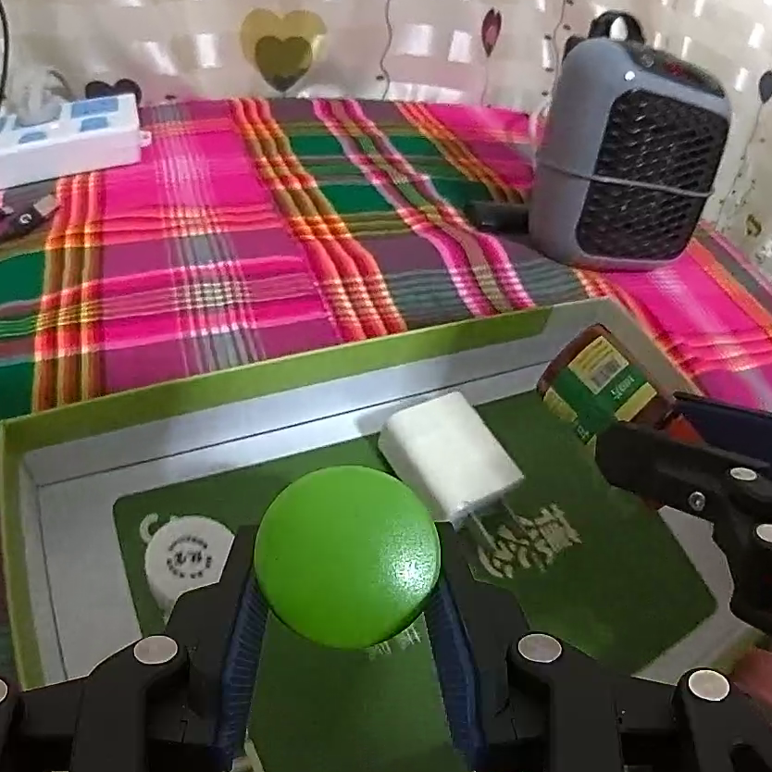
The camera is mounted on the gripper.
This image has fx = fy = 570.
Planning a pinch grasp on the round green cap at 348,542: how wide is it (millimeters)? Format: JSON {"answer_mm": 32}
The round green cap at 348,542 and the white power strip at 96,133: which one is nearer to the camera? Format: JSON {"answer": "round green cap"}
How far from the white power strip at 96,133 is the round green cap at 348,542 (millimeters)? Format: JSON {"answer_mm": 316}
